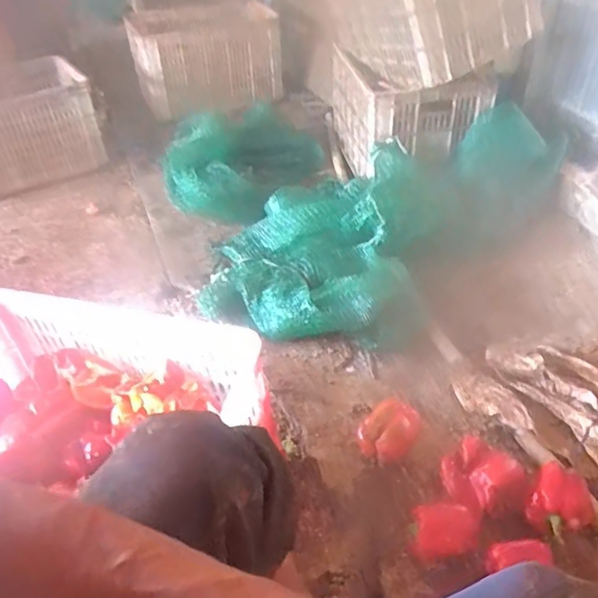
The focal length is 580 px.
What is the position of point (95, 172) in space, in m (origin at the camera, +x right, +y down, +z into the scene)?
(-0.687, -0.420, 2.019)

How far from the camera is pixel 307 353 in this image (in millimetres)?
1210

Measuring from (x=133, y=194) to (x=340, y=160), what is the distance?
67.0 cm

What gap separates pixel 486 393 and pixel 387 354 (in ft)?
0.70

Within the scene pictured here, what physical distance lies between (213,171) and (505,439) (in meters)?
1.10

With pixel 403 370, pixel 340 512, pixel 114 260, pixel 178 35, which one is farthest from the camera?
pixel 178 35

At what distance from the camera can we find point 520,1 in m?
1.46

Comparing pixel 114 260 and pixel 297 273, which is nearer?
pixel 297 273

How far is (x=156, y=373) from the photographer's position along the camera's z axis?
0.95 metres

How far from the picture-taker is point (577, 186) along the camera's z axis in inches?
75.05

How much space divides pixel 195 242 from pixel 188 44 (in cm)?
99.1

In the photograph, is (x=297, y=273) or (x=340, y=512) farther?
(x=297, y=273)

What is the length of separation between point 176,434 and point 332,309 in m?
0.81

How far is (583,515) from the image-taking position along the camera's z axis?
0.82 meters

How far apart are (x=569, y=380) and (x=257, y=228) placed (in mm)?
781

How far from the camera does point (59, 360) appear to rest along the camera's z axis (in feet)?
3.26

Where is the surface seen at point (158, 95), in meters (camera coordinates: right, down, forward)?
(-0.569, -0.819, 2.454)

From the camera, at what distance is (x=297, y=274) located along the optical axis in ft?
4.52

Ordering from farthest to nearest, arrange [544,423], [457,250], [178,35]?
[178,35], [457,250], [544,423]

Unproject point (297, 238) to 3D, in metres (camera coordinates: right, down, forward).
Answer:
(-0.003, -0.140, 1.399)

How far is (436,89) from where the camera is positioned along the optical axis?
1.51m

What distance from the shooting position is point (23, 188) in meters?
2.01

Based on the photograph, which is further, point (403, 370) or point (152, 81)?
point (152, 81)
